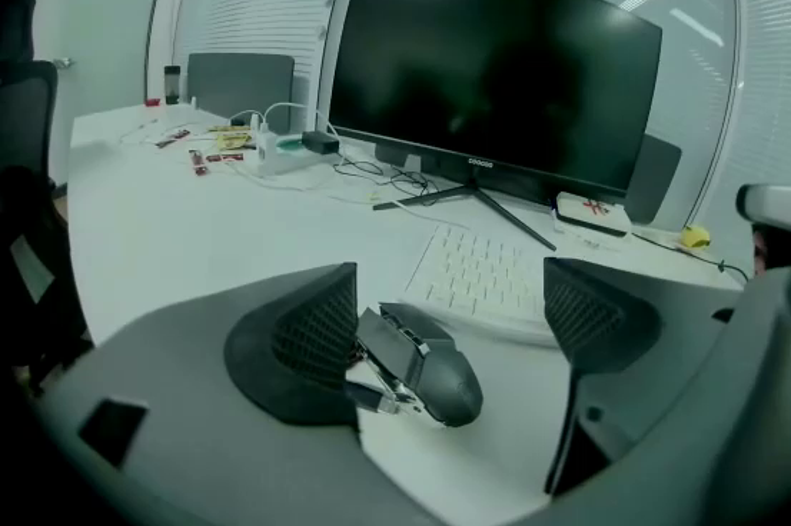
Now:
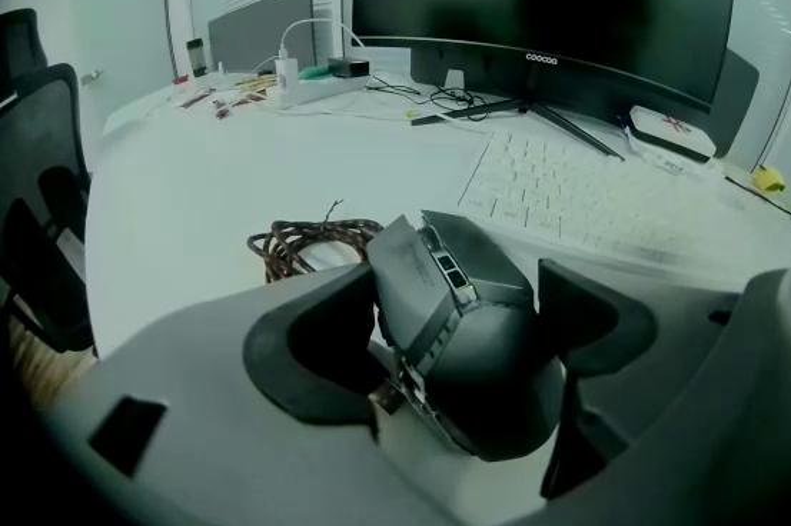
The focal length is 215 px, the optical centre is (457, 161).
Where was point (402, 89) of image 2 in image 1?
[367, 167]
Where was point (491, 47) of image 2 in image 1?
[441, 151]
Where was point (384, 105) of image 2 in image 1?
[349, 185]
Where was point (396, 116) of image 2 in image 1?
[360, 198]
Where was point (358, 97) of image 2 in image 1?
[327, 176]
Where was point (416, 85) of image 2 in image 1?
[380, 163]
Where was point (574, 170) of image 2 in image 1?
[494, 261]
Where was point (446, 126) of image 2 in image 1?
[402, 211]
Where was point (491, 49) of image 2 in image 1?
[441, 152]
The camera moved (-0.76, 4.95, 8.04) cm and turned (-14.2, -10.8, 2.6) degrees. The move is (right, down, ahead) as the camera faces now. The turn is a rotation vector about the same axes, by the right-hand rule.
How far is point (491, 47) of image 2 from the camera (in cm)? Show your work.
Same point in image 1: (441, 151)
Lens distortion: too large to triangulate
Depth by eye ≈ 28.2 cm
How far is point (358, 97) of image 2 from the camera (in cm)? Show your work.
Same point in image 1: (327, 176)
Lens distortion: too large to triangulate
Depth by eye ≈ 38.7 cm
